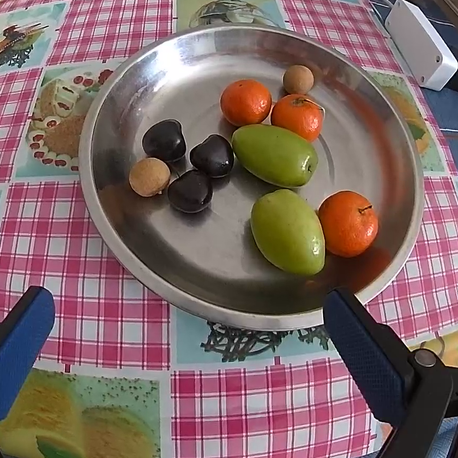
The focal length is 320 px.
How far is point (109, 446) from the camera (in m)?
0.141
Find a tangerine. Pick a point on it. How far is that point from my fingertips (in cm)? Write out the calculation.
Where the fingertips would meet: pixel (189, 286), depth ≈ 12.9 cm
Tangerine: pixel (245, 100), depth ≈ 21.1 cm
Forward = object depth − fingertip depth = 21.1 − 12.9 = 8.2 cm
Right of the fingertips ≈ 3.9 cm
Down from the fingertips ≈ -10.2 cm
Total distance = √(forward² + right² + down²) = √(8.2² + 3.9² + (-10.2)²) = 13.7 cm
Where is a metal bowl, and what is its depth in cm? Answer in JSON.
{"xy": [201, 262], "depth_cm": 19.2}
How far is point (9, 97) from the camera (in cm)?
25.6
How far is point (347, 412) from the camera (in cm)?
14.5
